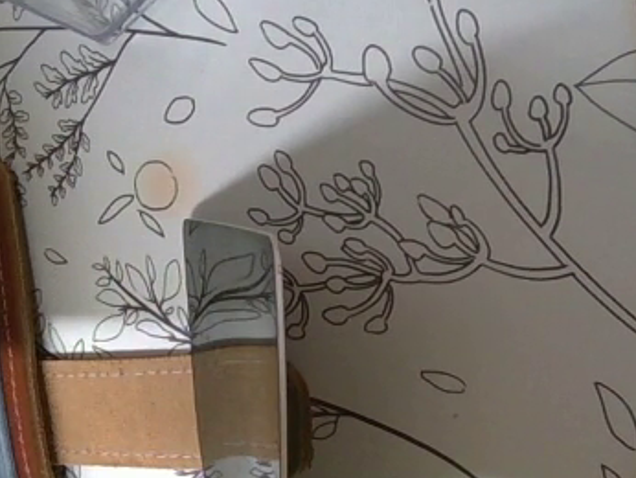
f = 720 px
Which of the tan strap at pixel (x=127, y=414) and the spot at (x=453, y=232) is the camera farther from? Answer: I think the tan strap at pixel (x=127, y=414).
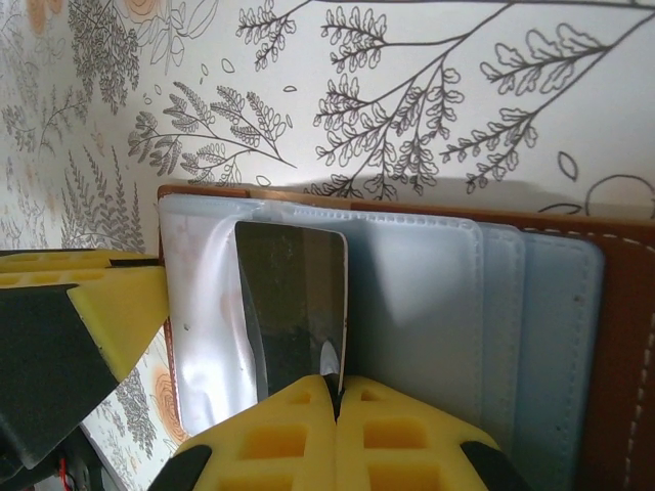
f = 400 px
Which of the dark grey credit card at pixel (x=292, y=297) and the spot at (x=429, y=281) is the camera farther from? Answer: I think the dark grey credit card at pixel (x=292, y=297).
